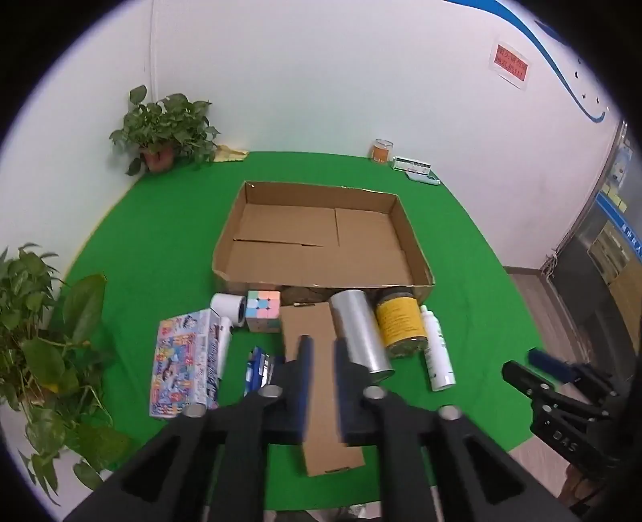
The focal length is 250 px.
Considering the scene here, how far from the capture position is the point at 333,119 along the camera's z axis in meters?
0.853

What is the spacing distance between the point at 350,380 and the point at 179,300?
1.604 feet

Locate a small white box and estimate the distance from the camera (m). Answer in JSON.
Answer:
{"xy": [413, 165], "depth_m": 0.903}

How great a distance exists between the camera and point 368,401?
0.241ft

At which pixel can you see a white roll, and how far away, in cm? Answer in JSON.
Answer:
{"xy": [230, 307], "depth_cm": 39.7}

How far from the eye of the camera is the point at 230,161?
0.949 metres

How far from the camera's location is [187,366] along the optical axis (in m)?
0.318

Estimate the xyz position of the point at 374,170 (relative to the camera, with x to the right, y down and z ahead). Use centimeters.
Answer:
(20.9, -41.2, 89.0)

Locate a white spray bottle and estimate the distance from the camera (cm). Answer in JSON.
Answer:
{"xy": [437, 349], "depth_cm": 36.1}

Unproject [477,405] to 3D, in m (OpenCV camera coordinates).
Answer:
(0.270, 0.224, 0.320)

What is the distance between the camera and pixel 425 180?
2.835 ft

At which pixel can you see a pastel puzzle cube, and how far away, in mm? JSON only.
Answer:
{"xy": [263, 310], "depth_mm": 392}

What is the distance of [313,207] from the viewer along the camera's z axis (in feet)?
2.167

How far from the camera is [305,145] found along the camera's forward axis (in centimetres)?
93.8

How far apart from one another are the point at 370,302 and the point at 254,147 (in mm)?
882

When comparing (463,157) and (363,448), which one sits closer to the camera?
(363,448)

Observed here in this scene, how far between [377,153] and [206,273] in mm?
826

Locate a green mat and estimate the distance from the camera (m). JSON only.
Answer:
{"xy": [161, 241], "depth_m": 0.590}

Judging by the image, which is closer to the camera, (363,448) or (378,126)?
(363,448)

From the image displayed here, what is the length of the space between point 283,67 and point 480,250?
938 mm

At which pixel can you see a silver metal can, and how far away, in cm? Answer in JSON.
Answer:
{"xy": [361, 333], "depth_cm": 34.3}

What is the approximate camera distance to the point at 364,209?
65.3 centimetres

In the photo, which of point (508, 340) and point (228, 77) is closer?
point (508, 340)
